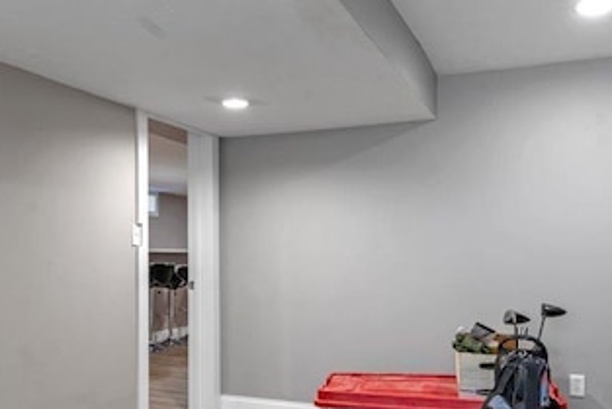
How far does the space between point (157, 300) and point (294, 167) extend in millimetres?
4625

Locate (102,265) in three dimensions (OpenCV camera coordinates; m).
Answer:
(-1.14, 0.34, 3.39)

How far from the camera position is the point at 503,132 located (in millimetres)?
3928

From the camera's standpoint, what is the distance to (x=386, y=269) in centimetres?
414

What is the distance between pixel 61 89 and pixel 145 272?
3.88 ft

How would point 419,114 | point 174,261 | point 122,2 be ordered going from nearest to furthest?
point 122,2 → point 419,114 → point 174,261

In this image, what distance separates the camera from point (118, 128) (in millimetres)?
3544

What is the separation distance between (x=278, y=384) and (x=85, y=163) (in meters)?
2.12

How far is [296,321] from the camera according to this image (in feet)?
14.3

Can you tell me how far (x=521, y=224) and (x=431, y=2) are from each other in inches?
61.8

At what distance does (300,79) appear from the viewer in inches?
122

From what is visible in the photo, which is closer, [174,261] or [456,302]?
[456,302]

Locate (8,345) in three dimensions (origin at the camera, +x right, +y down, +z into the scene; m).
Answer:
(-1.38, 0.66, 2.77)

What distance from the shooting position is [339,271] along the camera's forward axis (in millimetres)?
4275

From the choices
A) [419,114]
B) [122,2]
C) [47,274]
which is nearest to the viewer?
[122,2]

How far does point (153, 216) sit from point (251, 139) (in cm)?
578

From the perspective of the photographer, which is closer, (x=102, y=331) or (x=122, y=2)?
(x=122, y=2)

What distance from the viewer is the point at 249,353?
447 cm

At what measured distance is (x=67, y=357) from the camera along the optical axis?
310cm

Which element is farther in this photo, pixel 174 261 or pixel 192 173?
pixel 174 261

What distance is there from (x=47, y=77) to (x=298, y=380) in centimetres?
258

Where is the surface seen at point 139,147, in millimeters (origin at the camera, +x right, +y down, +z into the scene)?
(-996, -330, 3694)

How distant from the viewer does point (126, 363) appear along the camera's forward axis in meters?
3.51
